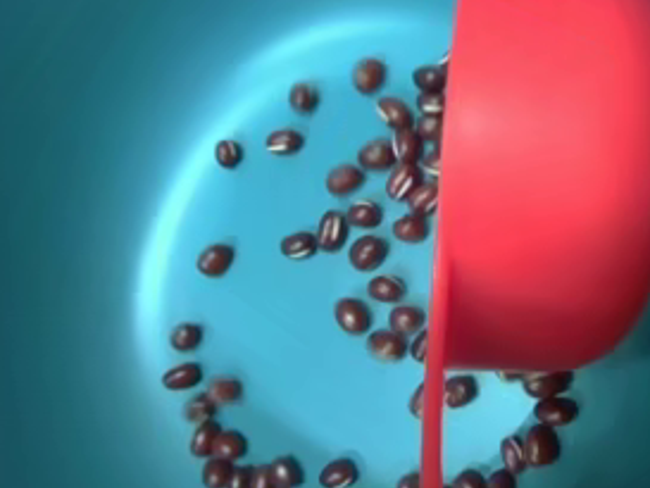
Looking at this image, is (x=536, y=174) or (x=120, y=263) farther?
(x=120, y=263)

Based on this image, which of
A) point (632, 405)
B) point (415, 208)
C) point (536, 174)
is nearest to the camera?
point (536, 174)

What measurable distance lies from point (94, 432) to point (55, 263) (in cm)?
4.1

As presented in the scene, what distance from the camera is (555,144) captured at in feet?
0.302

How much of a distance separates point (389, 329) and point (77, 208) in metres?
0.081

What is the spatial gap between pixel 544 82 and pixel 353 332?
9.6cm

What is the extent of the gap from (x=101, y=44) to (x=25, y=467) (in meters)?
0.095

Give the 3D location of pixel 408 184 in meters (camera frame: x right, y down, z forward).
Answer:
(0.020, -0.014, 0.178)

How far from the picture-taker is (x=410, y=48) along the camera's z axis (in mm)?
183

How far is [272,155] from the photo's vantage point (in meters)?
0.198

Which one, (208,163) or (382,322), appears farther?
(208,163)

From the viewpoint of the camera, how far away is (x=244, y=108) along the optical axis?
0.202m

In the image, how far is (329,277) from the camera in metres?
0.185

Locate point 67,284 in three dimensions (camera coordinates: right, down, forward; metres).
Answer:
(-0.060, 0.010, 0.197)

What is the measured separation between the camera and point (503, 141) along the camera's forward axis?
93 mm

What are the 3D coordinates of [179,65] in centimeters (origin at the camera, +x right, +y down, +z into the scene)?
(-3.4, -4.4, 19.8)

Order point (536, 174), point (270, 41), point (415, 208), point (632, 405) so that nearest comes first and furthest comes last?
point (536, 174), point (632, 405), point (415, 208), point (270, 41)

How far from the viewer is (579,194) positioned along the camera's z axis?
0.300 feet

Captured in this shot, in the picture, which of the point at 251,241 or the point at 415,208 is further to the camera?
the point at 251,241

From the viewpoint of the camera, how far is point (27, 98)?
18.6 cm

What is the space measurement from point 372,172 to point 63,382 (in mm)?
86

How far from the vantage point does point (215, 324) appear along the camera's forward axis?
0.644 ft

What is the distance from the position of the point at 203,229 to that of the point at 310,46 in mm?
53
